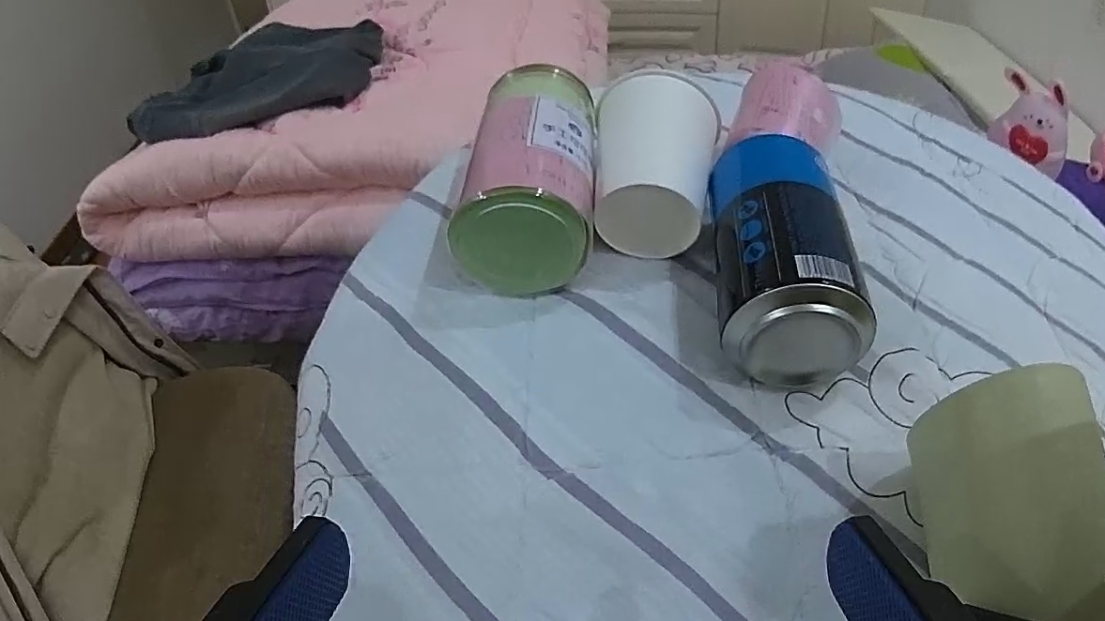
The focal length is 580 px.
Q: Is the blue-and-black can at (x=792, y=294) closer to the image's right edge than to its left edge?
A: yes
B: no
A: A
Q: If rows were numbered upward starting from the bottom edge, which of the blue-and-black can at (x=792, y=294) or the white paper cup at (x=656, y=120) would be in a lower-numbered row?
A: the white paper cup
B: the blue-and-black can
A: B
